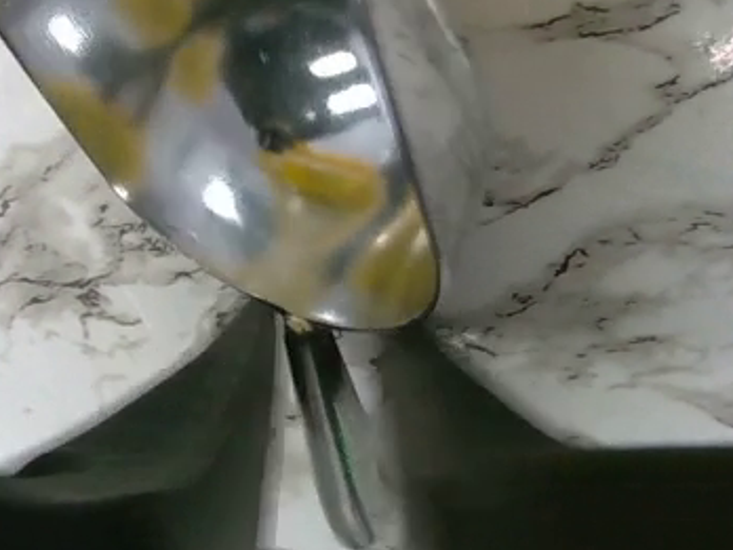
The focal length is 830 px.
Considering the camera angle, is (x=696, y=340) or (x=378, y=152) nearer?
(x=378, y=152)

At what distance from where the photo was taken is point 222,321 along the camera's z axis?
167 millimetres

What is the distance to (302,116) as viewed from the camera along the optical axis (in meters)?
0.104

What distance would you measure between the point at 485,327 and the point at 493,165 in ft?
0.104

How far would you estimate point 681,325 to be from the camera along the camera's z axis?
139mm

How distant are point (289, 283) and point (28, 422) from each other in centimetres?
11.0

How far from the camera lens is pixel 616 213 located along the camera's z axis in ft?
0.433

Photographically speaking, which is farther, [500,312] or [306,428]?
[306,428]

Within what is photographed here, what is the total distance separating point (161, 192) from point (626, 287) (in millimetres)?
77

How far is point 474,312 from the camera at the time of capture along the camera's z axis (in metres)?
0.149

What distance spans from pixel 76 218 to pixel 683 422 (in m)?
0.120

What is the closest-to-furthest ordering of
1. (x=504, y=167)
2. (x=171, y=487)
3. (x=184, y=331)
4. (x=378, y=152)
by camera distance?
(x=171, y=487) < (x=378, y=152) < (x=504, y=167) < (x=184, y=331)

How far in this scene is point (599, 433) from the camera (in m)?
0.155

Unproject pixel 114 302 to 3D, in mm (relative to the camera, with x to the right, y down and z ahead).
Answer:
(-52, 5, 172)

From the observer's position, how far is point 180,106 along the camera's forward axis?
0.104 metres

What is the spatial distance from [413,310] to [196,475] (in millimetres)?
62

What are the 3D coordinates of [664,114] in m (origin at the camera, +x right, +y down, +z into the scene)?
(0.045, -0.024, 0.122)

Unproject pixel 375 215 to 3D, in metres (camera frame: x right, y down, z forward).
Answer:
(0.001, -0.008, 0.113)

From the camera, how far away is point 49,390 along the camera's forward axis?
193 millimetres

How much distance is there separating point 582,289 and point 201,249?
6.4cm

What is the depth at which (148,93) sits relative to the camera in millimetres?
104

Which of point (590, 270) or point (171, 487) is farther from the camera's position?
point (590, 270)

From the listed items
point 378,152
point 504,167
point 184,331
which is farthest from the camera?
point 184,331
